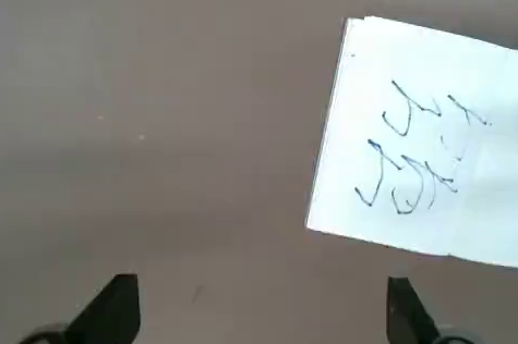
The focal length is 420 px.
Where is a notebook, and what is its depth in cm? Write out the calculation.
Pixel: (468, 147)
Opposite edges: (449, 255), (494, 45)
Size in pixels = √((494 - 449)² + (255 - 45)²) = 215 px
Physical size ≈ 20.9 cm
Depth = focal length × physical size / size in pixels = 420 × 20.9 / 215 = 40.8 cm
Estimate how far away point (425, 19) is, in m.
0.393
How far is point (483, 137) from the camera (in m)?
0.403
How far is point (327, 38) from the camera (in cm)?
39.9
